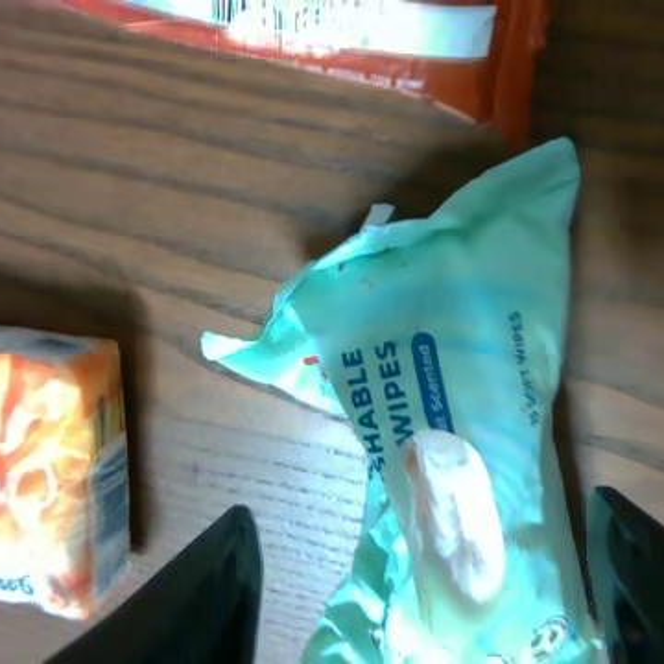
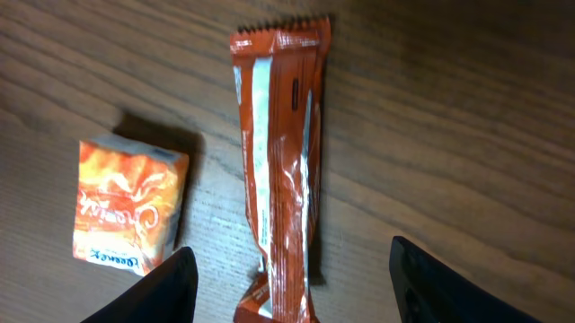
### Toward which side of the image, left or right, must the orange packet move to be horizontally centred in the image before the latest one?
Right

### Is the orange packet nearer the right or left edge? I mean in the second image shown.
Left

